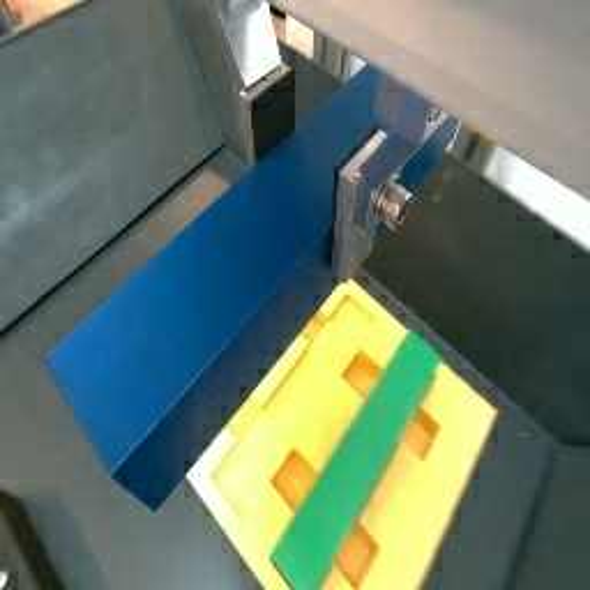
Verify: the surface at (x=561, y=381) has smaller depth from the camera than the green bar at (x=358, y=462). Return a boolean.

false

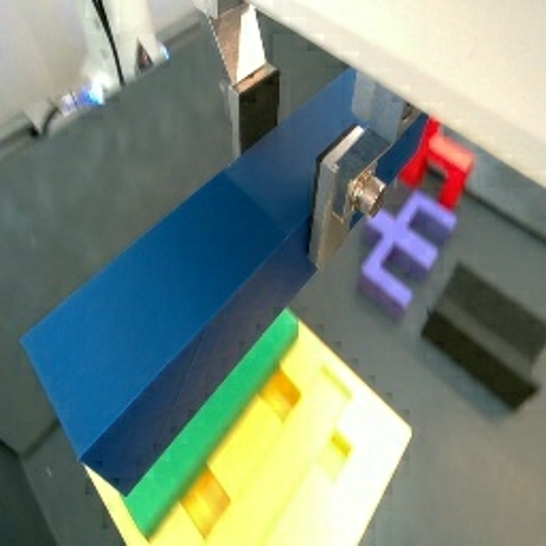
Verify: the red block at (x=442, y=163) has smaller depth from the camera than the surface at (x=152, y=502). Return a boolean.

false

